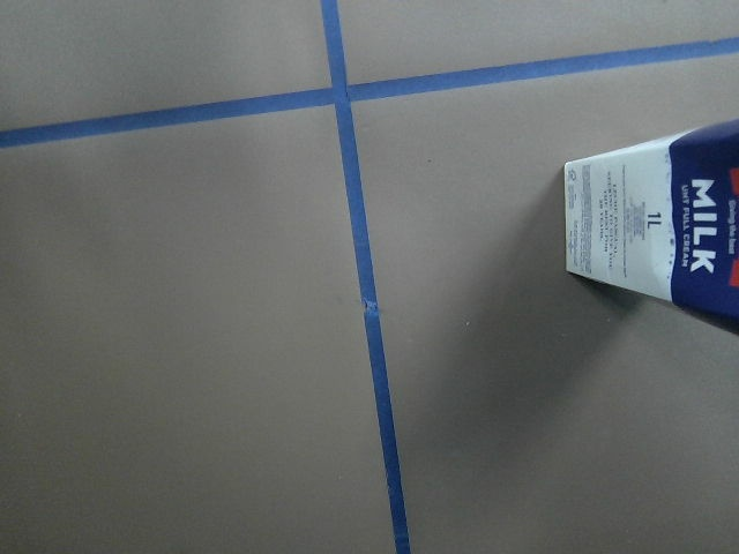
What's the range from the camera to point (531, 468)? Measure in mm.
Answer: 370 millimeters
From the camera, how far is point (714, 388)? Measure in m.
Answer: 0.367 meters
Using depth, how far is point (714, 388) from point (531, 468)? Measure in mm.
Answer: 136 millimeters
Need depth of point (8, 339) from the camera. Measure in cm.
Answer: 34.1 centimeters
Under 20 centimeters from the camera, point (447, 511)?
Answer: no
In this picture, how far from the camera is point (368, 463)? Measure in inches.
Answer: 14.3 inches
